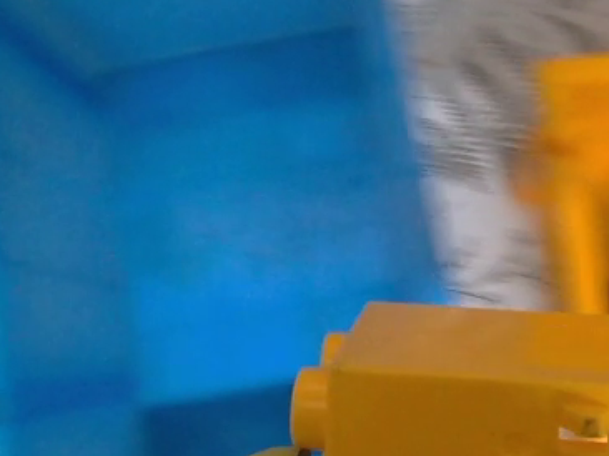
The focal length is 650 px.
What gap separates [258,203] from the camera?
317mm

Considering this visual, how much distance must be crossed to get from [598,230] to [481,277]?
6.0 cm

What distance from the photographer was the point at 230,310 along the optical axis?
0.309 metres

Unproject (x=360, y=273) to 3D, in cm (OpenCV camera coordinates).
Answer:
(2.7, 2.2, 30.5)

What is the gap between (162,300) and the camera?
313mm

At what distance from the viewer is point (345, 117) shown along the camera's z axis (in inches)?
12.59

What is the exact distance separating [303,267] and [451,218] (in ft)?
0.244

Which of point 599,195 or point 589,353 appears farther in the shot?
point 599,195

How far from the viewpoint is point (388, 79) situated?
0.206m

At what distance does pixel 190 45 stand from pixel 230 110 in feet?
0.122

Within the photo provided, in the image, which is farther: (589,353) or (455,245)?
(455,245)

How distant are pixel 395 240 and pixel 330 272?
0.112 ft

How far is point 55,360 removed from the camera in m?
0.240

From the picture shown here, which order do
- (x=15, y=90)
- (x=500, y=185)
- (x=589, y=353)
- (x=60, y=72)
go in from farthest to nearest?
(x=500, y=185) → (x=60, y=72) → (x=15, y=90) → (x=589, y=353)

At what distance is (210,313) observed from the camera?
0.309 m

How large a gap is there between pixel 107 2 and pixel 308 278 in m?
0.149

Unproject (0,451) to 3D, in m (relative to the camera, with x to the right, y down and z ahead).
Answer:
(-0.091, 0.067, 0.199)

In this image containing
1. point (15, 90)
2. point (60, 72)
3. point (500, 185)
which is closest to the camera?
point (15, 90)

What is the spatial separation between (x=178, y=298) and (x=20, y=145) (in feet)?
0.334

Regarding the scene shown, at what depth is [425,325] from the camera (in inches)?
3.07

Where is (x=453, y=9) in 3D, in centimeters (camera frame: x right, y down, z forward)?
(7.6, -11.1, 32.7)

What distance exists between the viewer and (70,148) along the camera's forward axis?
28.6 cm

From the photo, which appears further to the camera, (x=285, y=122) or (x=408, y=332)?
(x=285, y=122)
